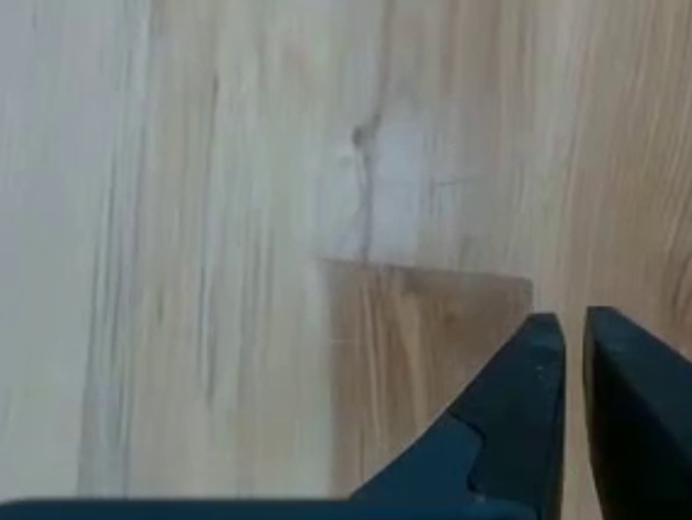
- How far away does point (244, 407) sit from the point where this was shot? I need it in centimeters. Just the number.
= 16.2
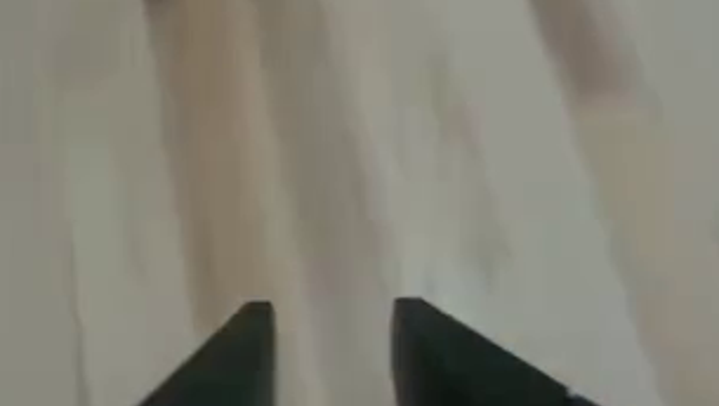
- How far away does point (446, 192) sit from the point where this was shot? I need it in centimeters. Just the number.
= 33.0
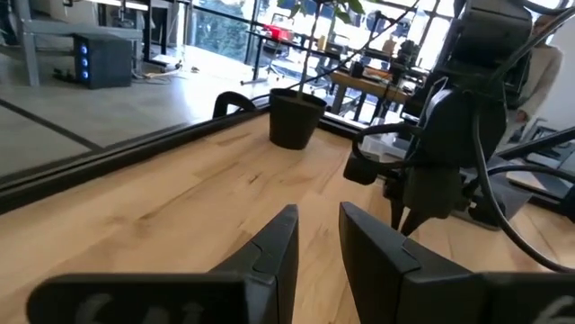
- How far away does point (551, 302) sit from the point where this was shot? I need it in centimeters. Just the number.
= 3.6
